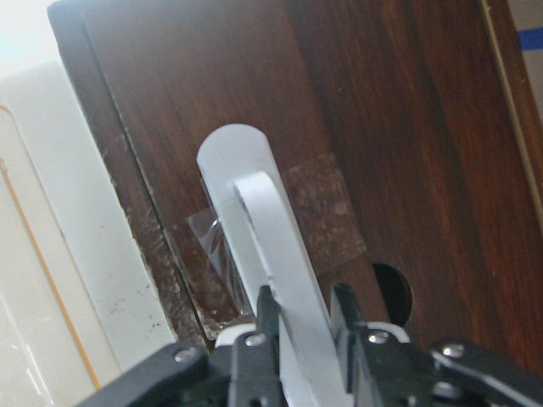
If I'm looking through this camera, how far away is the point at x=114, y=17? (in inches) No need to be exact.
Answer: approx. 7 in
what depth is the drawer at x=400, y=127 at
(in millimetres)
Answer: approx. 190 mm
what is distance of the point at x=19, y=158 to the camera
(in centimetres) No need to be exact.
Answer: approx. 17 cm
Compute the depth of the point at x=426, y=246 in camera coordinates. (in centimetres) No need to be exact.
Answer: approx. 20 cm
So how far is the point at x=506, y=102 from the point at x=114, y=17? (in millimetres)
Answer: approx. 186 mm
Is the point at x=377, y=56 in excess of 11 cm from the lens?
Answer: yes
